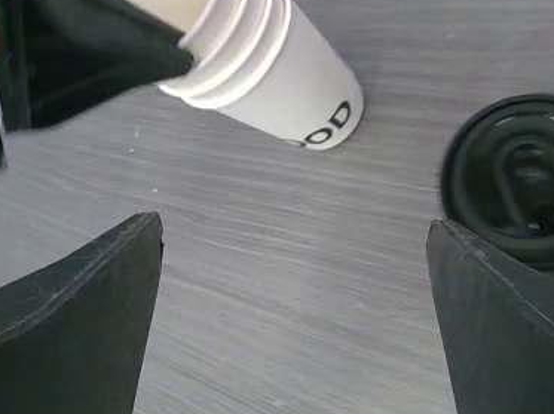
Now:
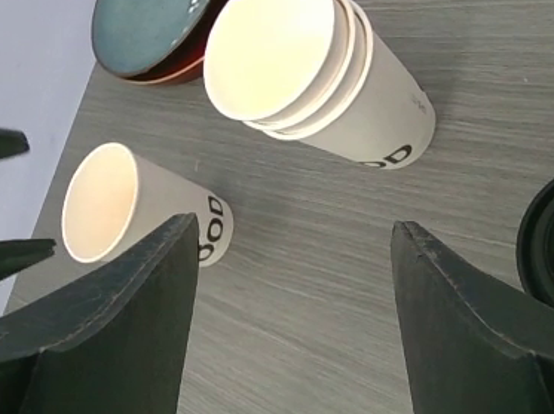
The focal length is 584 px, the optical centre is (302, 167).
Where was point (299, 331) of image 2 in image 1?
[238, 286]
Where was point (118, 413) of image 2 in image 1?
on the gripper
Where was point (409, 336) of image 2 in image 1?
on the gripper
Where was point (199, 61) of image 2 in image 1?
hidden
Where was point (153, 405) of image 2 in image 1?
on the gripper
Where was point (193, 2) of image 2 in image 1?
out of view
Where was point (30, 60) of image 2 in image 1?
out of view
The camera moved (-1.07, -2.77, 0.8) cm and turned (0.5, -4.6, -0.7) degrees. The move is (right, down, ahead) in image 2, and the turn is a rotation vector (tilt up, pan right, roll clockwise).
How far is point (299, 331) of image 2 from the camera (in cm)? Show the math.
Same point in image 1: (238, 286)
Lens distortion: small
Without the rotation = (238, 286) rotated by (-0.5, 4.6, 0.7) degrees = (284, 290)
Shift in y = 290 − 331 = -41 px
Pixels from centre = 290 − 167 = 123 px
Depth = (focal length × move down − pixels from centre × move ahead) ÷ shift = (584 × (-2.77) − 123 × 0.8) ÷ (-41) = (-1617.68 − 98.4) ÷ (-41) = -1716.08 ÷ (-41) = 41.9 cm
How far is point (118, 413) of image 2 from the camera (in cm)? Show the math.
Same point in image 1: it moves with the camera, so can't triangulate
Estimated depth ≈ 8.7 cm
